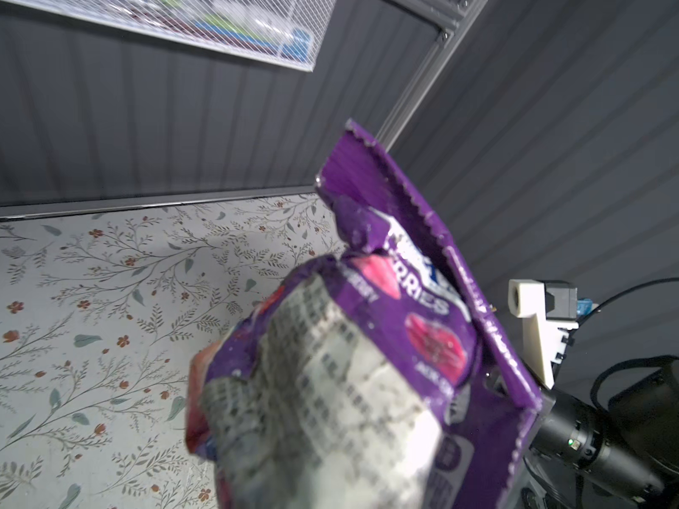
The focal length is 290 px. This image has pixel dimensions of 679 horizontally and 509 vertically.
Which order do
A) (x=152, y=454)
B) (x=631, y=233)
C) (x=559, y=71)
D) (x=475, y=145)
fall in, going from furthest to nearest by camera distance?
(x=475, y=145)
(x=559, y=71)
(x=631, y=233)
(x=152, y=454)

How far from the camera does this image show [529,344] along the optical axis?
0.273 m

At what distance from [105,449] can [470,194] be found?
77.2 centimetres

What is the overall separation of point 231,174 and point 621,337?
32.28 inches

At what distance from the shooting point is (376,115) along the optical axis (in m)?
0.745

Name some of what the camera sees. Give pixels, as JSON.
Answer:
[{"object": "purple packet", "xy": [387, 353]}]

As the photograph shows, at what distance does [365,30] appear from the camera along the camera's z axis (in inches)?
21.20

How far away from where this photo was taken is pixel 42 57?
348mm

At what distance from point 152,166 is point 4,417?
404 mm

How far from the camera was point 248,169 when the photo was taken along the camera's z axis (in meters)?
0.673

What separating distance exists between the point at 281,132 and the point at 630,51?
601 millimetres

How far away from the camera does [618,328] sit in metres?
0.513

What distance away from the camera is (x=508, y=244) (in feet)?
2.058

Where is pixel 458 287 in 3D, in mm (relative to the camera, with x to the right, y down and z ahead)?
(34, 9, 83)

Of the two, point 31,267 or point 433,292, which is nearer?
point 433,292

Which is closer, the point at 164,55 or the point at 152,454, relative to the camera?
the point at 152,454

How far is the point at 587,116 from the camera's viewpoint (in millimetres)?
497

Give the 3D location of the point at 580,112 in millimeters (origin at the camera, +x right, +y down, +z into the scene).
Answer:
(413, -228, 501)
